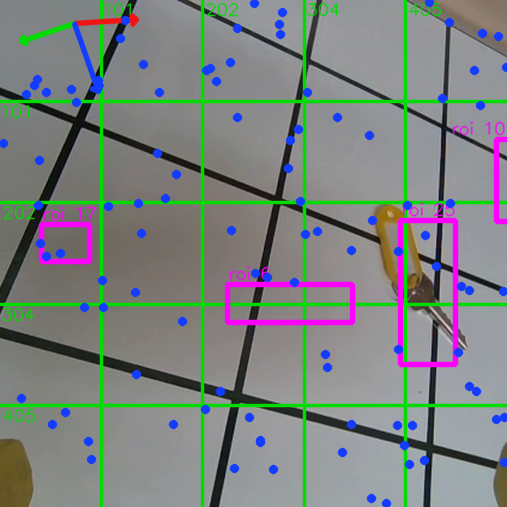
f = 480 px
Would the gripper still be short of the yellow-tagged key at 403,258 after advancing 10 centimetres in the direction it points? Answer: yes
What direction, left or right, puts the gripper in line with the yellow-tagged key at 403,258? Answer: right
